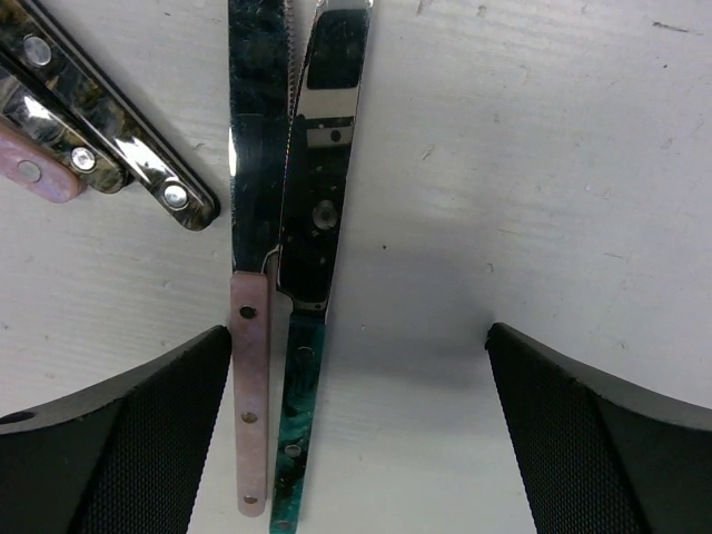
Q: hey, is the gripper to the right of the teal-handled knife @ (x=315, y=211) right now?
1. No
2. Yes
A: 2
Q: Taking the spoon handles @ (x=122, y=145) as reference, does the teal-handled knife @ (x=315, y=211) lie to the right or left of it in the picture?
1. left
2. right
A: 2
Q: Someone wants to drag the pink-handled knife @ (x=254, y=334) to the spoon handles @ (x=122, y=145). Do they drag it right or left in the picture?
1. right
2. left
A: 2
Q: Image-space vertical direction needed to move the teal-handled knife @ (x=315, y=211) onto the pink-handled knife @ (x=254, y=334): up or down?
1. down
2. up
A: 1
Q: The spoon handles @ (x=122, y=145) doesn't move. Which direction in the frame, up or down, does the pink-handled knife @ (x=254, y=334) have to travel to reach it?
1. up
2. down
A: 1
